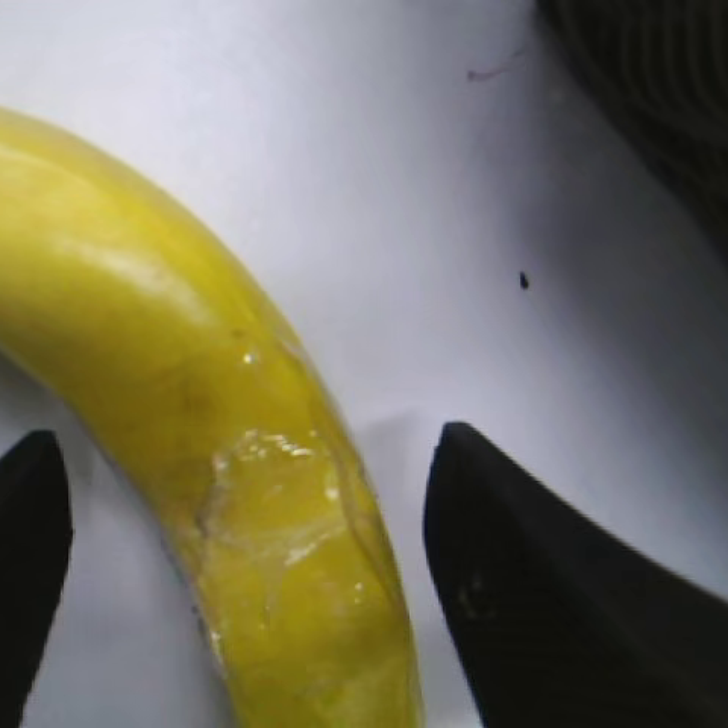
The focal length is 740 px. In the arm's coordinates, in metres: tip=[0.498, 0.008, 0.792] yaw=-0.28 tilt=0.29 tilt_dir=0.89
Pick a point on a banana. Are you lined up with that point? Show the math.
Banana: pixel (137, 351)
Going straight down, the gripper lands at: (254, 492)
Error right in the image ~ -0.017 m
Error up in the image ~ 0.027 m
Image right, in the arm's axes = (cos(yaw), sin(yaw)) = (cos(-0.28), sin(-0.28)) = (0.961, -0.276)
Image up, in the arm's axes = (-sin(yaw), cos(yaw)) = (0.276, 0.961)
Move = error right * image right + error up * image up = -0.017 * (0.961, -0.276) + 0.027 * (0.276, 0.961) = (-0.009, 0.031) m
Target = tip + move = (0.498, 0.008) + (-0.009, 0.031) = (0.489, 0.039) m
Distance to move = sqrt((-0.009)**2 + 0.031**2) = 0.032 m
Lined up (within 0.02 m)? 0.032 >= 0.02, so no
